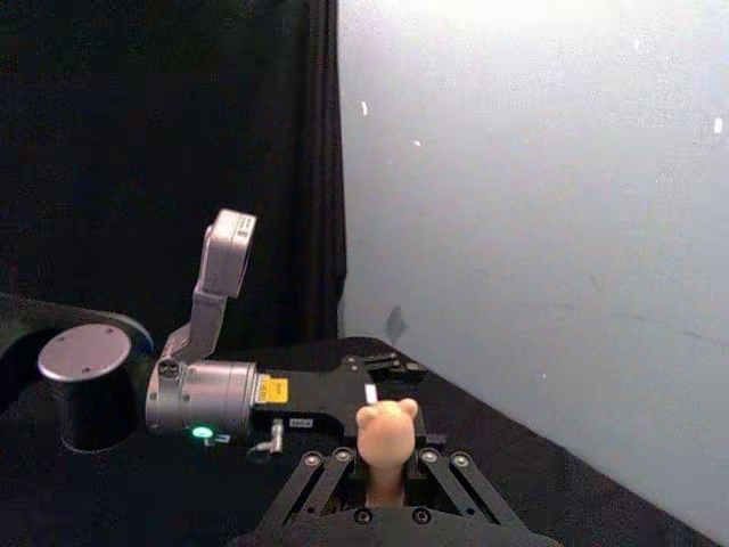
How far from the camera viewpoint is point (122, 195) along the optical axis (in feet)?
2.817

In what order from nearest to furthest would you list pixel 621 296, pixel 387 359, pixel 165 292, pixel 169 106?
1. pixel 387 359
2. pixel 621 296
3. pixel 169 106
4. pixel 165 292

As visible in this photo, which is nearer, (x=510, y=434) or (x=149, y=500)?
(x=149, y=500)

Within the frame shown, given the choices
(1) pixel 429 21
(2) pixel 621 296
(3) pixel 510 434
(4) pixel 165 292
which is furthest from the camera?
(4) pixel 165 292

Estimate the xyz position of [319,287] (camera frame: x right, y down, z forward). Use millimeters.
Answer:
(-95, 31, 1004)

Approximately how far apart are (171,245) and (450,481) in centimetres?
90.1

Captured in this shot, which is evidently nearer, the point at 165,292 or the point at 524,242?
the point at 524,242

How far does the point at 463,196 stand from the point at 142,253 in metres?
0.635

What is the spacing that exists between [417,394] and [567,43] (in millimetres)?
491

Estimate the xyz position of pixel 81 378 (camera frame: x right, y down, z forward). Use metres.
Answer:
(-0.188, 0.070, 0.297)

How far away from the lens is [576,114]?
0.491 metres

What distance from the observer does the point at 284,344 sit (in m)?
1.059

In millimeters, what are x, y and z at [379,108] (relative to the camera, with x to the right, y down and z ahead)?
(34, -311, 843)

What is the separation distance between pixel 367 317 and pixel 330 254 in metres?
0.165

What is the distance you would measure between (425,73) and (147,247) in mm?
622

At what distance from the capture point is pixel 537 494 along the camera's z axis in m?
0.448

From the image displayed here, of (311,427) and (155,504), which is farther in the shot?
(155,504)

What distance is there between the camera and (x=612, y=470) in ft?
1.580

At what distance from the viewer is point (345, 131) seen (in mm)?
970

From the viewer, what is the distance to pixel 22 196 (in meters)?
0.790

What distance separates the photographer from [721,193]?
1.243 feet

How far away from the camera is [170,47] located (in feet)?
2.786

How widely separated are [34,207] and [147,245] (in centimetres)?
19.6
